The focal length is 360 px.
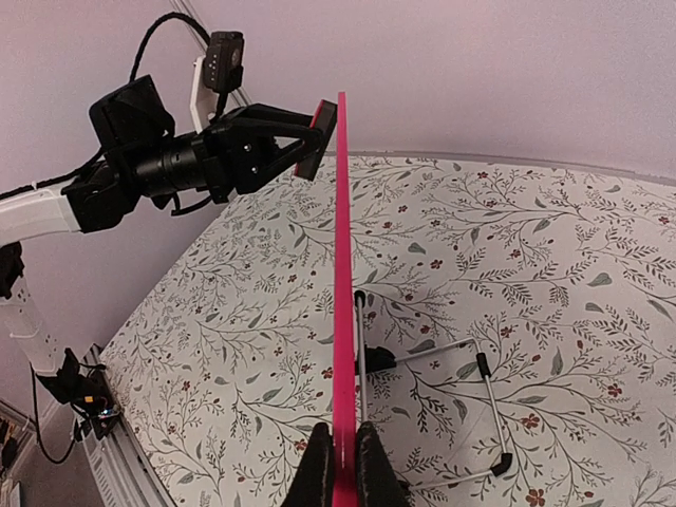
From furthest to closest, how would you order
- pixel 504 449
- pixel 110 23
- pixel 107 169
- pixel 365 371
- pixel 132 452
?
1. pixel 110 23
2. pixel 132 452
3. pixel 365 371
4. pixel 107 169
5. pixel 504 449

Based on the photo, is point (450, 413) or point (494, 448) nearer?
point (494, 448)

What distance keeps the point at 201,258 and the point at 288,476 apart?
0.55 meters

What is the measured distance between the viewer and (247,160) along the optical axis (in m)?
0.29

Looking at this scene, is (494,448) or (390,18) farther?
(390,18)

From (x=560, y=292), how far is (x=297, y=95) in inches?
26.93

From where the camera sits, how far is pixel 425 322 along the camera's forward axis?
41.8 cm

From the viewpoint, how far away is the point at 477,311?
39.6cm

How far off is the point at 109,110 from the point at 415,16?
454mm

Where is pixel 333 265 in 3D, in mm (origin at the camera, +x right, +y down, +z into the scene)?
(-10, 21, 562)

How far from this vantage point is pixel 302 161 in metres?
0.30

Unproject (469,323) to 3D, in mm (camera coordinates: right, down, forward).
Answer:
(149, 82, 390)

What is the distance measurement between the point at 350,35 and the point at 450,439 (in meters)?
0.64

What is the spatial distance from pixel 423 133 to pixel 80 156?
0.75m

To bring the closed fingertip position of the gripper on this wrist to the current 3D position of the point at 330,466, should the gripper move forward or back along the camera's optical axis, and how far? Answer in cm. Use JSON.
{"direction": "back", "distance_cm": 2.0}

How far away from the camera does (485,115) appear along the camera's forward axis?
0.54 m

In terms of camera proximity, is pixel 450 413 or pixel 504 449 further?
pixel 450 413

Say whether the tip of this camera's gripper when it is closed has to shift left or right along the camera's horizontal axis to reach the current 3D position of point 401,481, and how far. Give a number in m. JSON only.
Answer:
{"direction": "right", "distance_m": 0.059}

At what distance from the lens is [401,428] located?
340mm

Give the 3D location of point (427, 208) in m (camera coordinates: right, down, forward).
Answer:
(0.138, -0.069, 0.557)

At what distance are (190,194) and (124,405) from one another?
0.55 m

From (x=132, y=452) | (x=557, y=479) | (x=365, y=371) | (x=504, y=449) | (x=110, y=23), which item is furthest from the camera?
(x=110, y=23)

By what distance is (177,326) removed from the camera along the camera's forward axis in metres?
0.63

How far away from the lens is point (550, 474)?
0.788 feet

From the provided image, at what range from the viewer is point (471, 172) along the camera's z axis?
56.9cm

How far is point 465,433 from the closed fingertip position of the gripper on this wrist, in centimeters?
27.6

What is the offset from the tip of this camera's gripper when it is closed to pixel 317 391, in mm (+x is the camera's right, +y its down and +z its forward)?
(-29, 117, 323)
